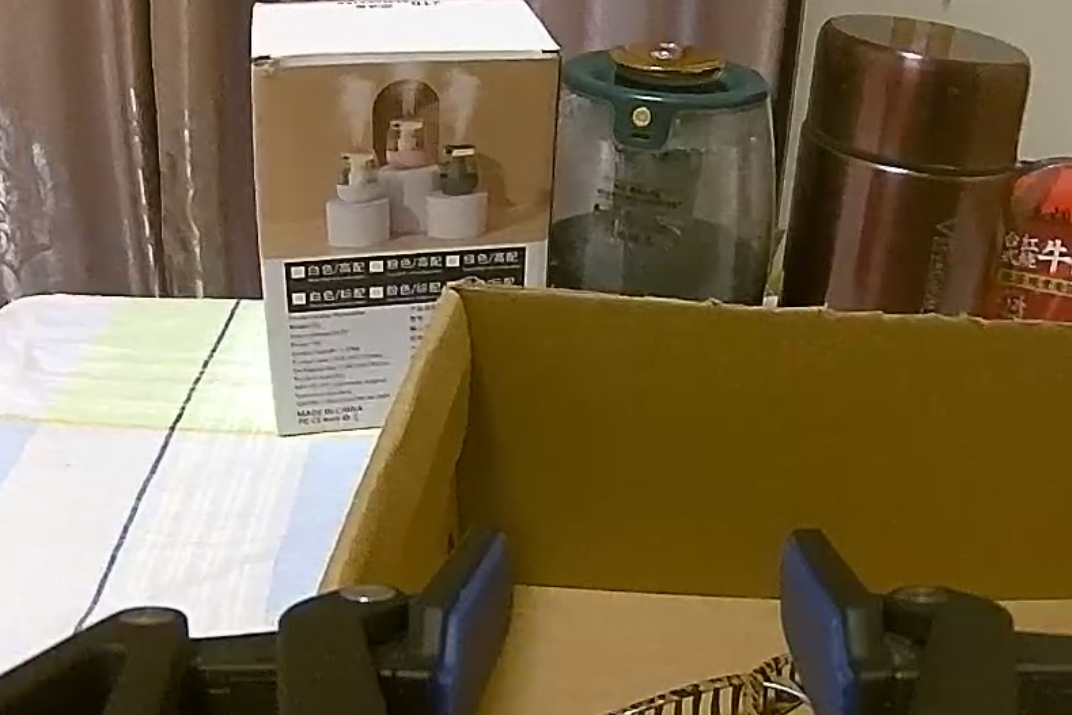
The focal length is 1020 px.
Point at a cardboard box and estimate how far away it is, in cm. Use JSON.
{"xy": [402, 117], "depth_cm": 40.7}
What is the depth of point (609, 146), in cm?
45.4
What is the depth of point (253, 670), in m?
0.09
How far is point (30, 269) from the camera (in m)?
1.34
